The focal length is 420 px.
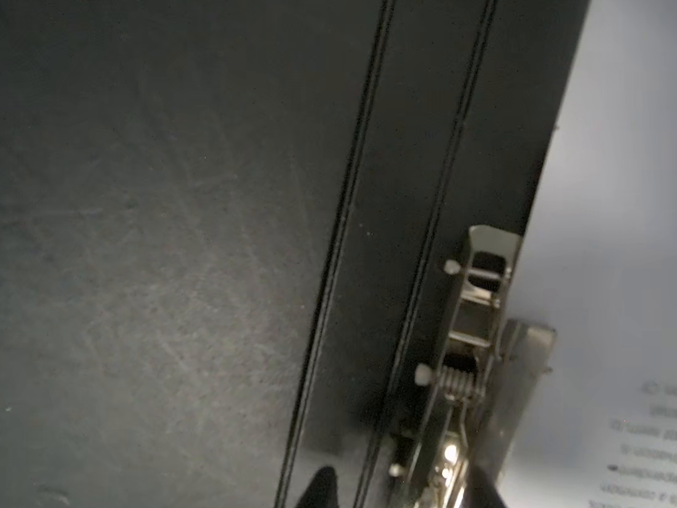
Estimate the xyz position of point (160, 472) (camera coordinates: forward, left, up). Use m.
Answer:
(0.112, 0.043, -0.051)

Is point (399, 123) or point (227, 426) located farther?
point (227, 426)

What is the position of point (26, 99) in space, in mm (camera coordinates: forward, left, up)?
(95, 61, 29)

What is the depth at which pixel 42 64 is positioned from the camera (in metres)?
0.093

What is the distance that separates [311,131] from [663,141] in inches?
2.94

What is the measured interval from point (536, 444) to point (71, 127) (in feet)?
0.404

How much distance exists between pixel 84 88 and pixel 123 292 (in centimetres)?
4.1

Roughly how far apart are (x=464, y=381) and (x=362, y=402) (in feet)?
0.085

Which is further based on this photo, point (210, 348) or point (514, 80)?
point (210, 348)

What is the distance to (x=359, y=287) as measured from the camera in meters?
0.096

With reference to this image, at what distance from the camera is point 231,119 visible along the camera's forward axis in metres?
0.091

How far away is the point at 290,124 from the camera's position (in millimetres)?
90

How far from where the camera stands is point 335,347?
9.9 cm

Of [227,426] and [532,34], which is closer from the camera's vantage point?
[532,34]

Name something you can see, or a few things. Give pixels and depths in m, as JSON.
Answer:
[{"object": "metal spine clip", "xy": [472, 343], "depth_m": 0.091}]

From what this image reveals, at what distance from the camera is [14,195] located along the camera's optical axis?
10.0cm

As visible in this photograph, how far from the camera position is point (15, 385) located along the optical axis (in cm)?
11.0

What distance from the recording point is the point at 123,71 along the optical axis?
0.300 feet
